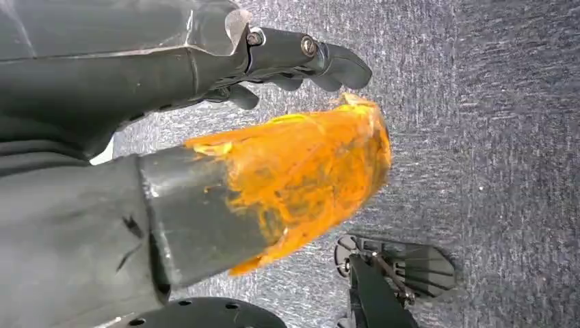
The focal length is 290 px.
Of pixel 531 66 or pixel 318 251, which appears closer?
pixel 531 66

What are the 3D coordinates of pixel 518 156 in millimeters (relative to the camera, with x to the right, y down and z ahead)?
(367, -16, 475)

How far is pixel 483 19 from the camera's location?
1.659 feet

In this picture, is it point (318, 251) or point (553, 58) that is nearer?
point (553, 58)

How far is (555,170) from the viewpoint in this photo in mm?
450

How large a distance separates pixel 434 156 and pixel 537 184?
15.9 cm

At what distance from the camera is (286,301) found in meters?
0.74

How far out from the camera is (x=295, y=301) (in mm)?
724

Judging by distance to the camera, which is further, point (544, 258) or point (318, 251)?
point (318, 251)

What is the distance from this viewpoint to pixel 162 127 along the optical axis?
1.07m

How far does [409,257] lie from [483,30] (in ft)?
1.41

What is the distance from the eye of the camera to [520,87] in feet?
1.56

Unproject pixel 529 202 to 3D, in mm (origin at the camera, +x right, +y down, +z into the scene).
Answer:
(377, 60, 467)

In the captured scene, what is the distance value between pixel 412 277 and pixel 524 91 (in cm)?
37.5

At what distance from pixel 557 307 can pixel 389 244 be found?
262 millimetres

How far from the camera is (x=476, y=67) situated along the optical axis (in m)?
0.51

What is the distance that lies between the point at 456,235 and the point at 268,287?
48.0 centimetres

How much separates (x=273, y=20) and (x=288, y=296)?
716 millimetres

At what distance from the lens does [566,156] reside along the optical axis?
1.453ft

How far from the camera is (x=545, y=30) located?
0.46 metres

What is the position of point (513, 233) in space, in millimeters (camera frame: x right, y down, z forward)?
(361, 112, 477)
